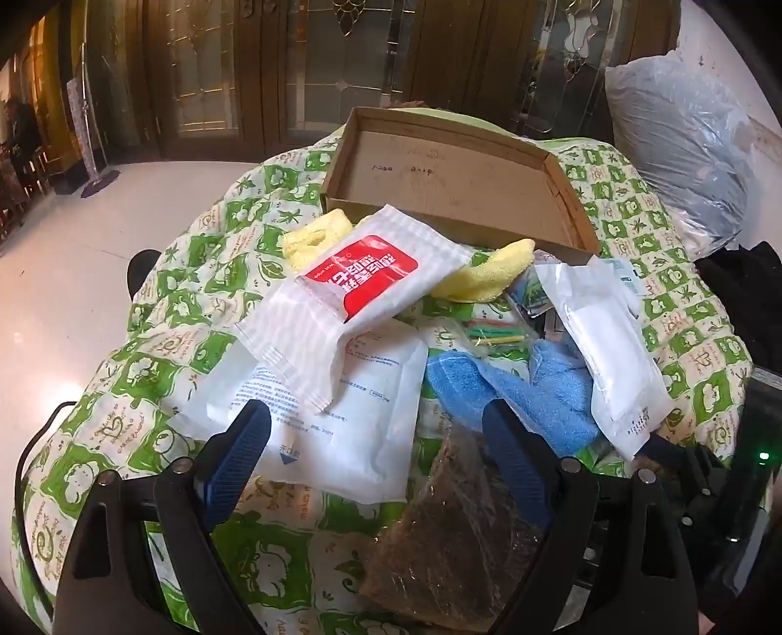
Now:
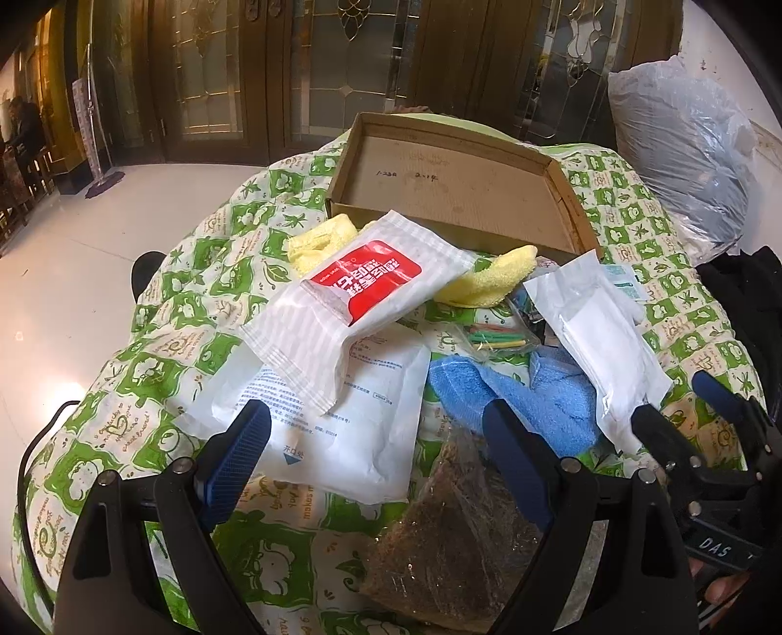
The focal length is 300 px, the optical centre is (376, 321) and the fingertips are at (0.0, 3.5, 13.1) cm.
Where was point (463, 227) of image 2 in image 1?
[461, 222]
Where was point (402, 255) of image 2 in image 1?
[398, 250]
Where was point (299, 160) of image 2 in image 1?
[294, 156]
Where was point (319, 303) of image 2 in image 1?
[314, 300]
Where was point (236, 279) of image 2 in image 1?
[231, 276]
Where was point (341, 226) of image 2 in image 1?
[336, 222]
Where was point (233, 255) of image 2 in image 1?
[228, 252]
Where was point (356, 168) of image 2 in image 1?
[352, 163]
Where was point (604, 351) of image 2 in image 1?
[606, 345]
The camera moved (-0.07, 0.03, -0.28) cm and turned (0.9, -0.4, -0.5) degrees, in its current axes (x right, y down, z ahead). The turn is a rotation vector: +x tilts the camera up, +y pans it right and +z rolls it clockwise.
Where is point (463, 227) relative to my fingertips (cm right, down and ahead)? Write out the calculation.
Same point in image 1: (461, 222)
Lens distortion: small
Without the rotation = (461, 222) rotated by (-0.9, 0.4, 0.5) degrees = (464, 228)
Disparity in x = 464 - 463 = 1 px, too small to triangulate
Depth by eye ≈ 23.6 cm
Right of the camera ≈ 7.3 cm
Down from the camera ≈ -7.8 cm
Offset = (right, down, depth) - fingertips = (7.3, -7.8, 23.6) - (0.0, 3.5, 13.1) = (7.3, -11.3, 10.5) cm
Is that point where the fingertips would close? no
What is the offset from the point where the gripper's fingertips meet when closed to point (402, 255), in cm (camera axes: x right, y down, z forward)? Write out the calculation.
Same point in image 1: (398, 250)
Lens distortion: small
Without the rotation = (398, 250) rotated by (-0.9, 0.4, 0.5) degrees = (401, 255)
Disparity in x = 401 - 402 = -1 px, too small to triangulate
Depth by eye ≈ 17.9 cm
Right of the camera = (x - centre x) × depth / focal length = (402 - 376) × 17.9 / 300 = 1.6 cm
Down from the camera = (y - centre y) × depth / focal length = (255 - 321) × 17.9 / 300 = -3.9 cm
Offset = (right, down, depth) - fingertips = (1.6, -3.9, 17.9) - (0.0, 3.5, 13.1) = (1.6, -7.4, 4.8) cm
Is that point where the fingertips would close? no
